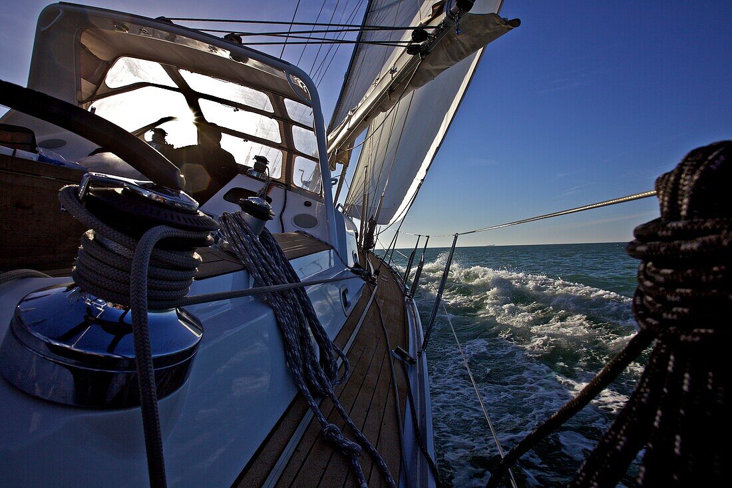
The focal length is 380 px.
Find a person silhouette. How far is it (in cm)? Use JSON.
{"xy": [205, 163], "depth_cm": 345.7}
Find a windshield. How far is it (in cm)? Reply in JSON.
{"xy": [217, 110], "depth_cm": 343.9}
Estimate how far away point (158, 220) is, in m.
0.998
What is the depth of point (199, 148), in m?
3.431
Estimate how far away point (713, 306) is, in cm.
89.7
